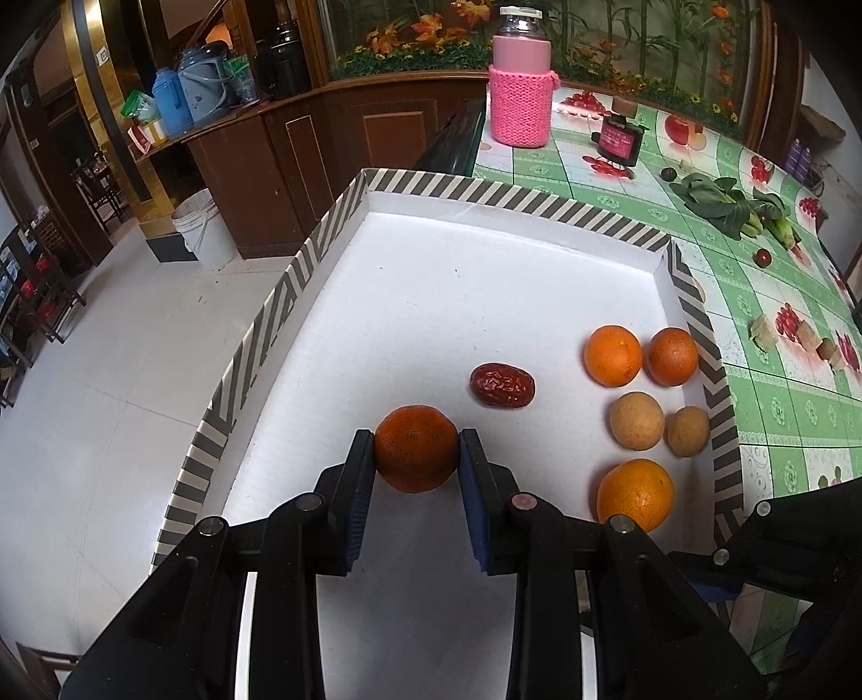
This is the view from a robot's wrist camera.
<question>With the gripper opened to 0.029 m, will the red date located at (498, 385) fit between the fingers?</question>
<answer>Yes.</answer>
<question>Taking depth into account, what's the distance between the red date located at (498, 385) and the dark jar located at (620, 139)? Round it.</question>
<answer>0.38 m.</answer>
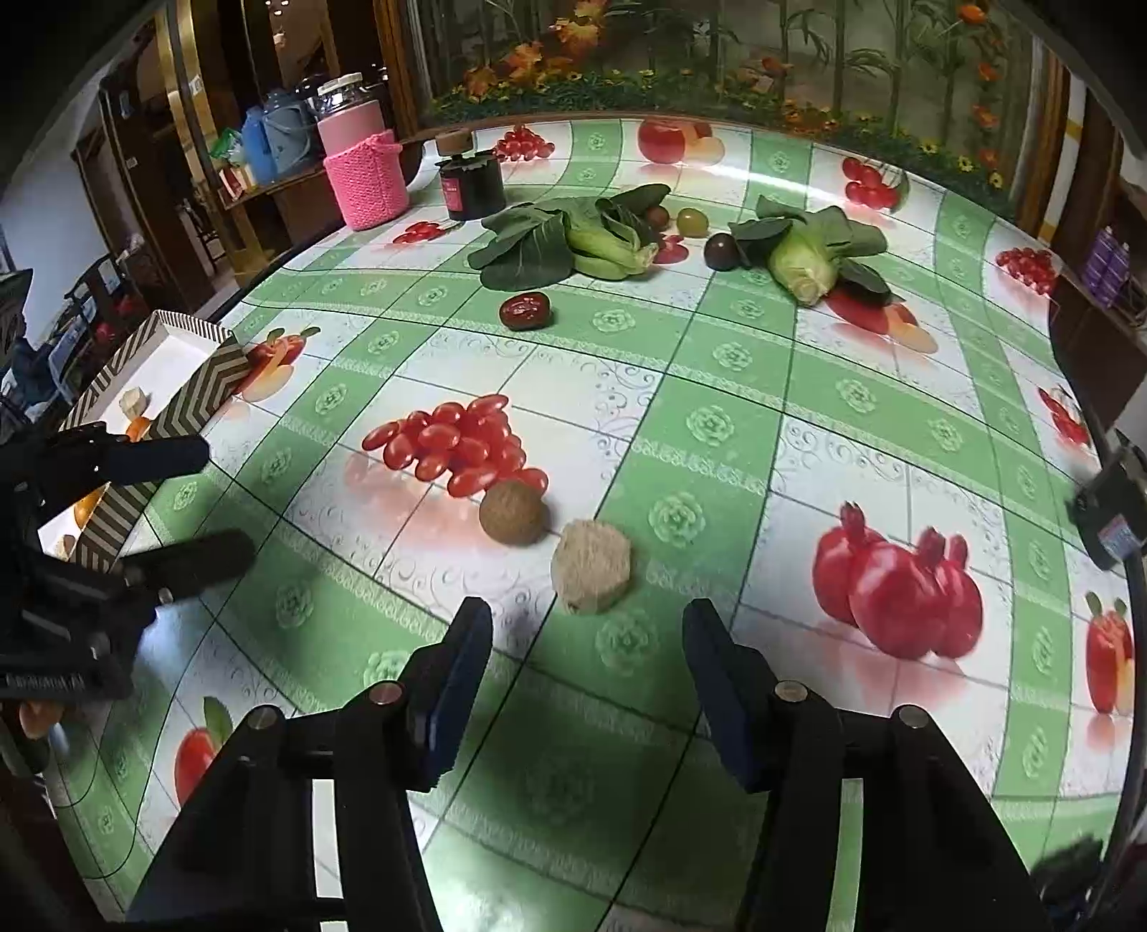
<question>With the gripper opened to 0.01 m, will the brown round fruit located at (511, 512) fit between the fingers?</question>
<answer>No.</answer>
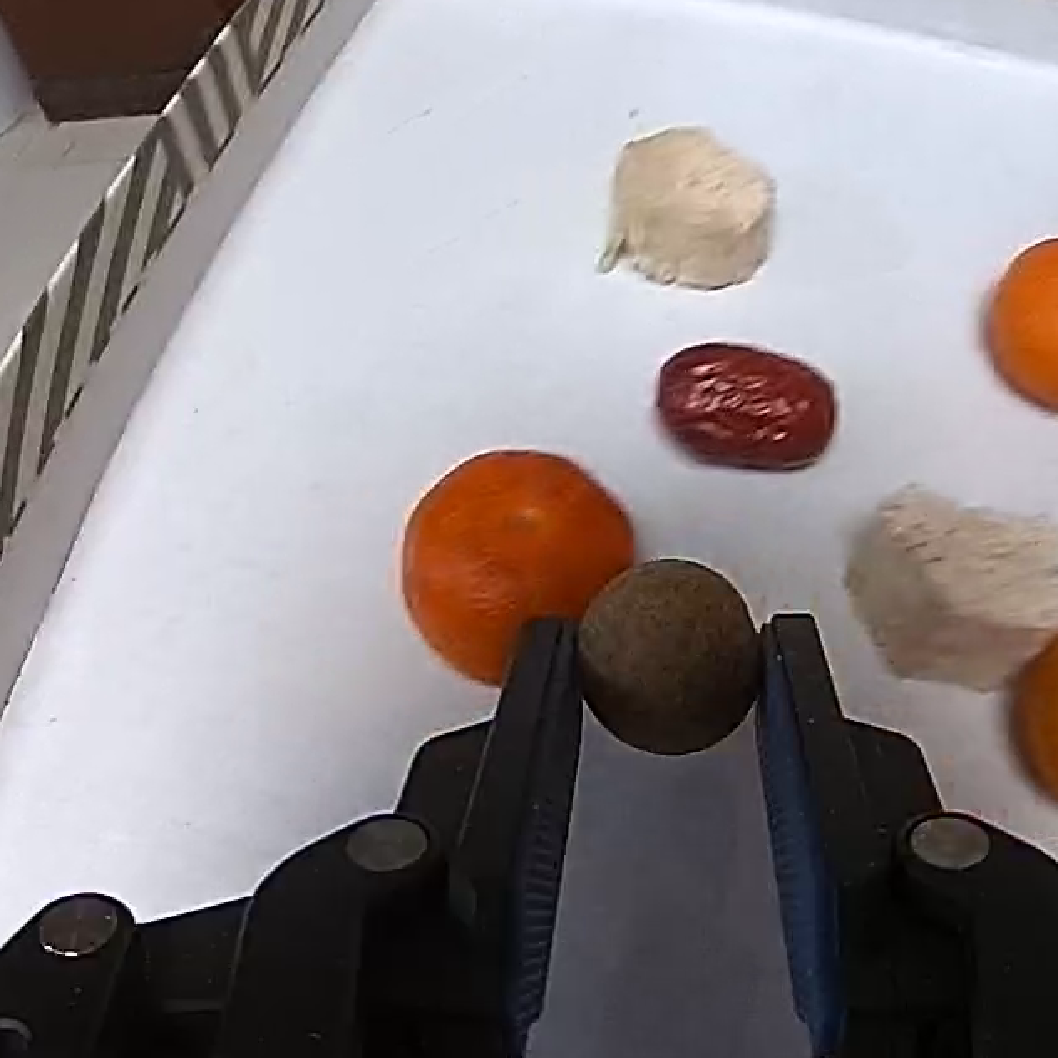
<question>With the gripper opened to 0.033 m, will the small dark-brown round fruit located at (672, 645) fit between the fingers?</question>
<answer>Yes.</answer>
